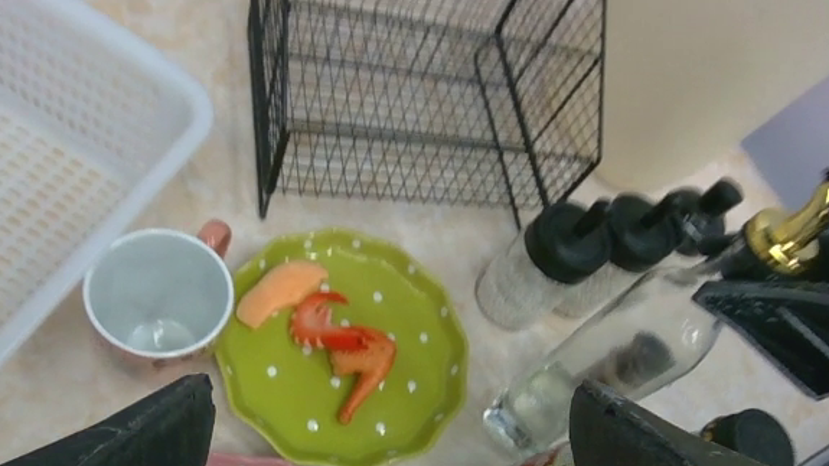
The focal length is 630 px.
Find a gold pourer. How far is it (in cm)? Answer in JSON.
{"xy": [780, 235], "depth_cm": 28.8}
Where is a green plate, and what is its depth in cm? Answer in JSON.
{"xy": [287, 394], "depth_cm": 45.0}
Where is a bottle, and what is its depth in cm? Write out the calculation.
Pixel: (555, 256)
Edges: (522, 235), (572, 285)
Size in the image = √((572 - 522)² + (285 - 235)²) = 71 px
True size ≈ 5.3 cm
Distance from the camera = focal length · true size / size in the image = 630 · 5.3 / 71 = 47.0 cm
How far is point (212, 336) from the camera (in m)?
0.351
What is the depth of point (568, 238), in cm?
45.8
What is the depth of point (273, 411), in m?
0.442
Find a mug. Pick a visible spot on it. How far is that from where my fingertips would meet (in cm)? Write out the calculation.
Where the fingertips would meet: at (385, 395), depth ≈ 14.9 cm
Mug: at (156, 284), depth ≈ 40.6 cm
Ahead = object depth - fingertip depth = 40.6 - 14.9 = 25.7 cm
Right of the fingertips ≈ -14.9 cm
Down from the fingertips ≈ -3.9 cm
Straight-line distance = √(ahead² + right² + down²) = √(25.7² + (-14.9)² + (-3.9)²) = 30.0 cm
